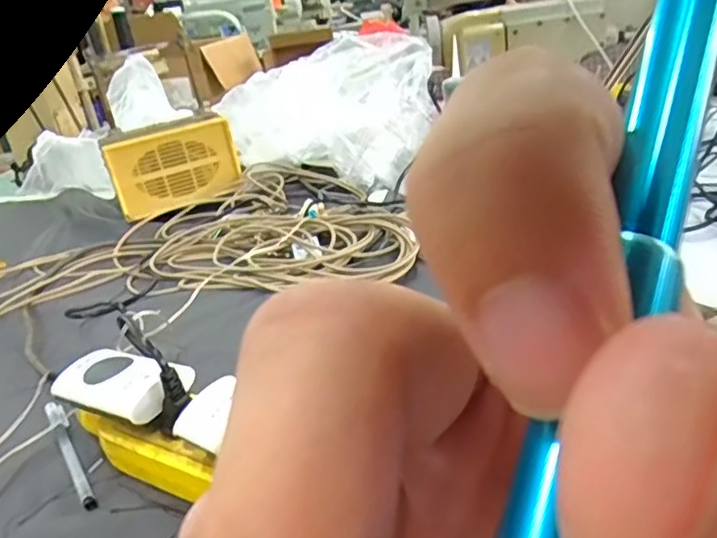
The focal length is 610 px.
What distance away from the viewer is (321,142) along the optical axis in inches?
34.93

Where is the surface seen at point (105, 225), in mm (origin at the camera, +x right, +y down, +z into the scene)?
(-375, -65, 908)

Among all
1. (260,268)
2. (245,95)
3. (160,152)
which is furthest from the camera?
(245,95)

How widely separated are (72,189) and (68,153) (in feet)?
0.204

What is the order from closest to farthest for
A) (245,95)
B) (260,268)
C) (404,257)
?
(404,257)
(260,268)
(245,95)

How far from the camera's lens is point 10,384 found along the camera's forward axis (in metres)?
0.555

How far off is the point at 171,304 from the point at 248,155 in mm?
429

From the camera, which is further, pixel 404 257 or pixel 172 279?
pixel 172 279

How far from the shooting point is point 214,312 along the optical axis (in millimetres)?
666

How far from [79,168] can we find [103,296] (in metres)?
0.440

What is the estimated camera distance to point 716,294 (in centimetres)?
58.8

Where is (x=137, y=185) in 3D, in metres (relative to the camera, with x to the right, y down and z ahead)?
(-0.310, -0.117, 0.861)

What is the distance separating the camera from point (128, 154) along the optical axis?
0.828 metres

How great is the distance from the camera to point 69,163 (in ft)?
3.441

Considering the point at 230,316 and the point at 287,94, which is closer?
the point at 230,316

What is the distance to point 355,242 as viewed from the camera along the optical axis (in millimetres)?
675

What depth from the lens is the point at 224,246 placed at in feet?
2.418

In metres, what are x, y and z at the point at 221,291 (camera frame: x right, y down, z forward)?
(-0.147, 0.025, 0.659)

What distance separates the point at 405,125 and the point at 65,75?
95.0 cm

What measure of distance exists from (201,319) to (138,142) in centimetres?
29.9

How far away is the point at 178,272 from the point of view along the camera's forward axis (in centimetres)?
71.2

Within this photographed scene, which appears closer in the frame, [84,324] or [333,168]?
[84,324]

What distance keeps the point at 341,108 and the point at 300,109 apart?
0.070 meters
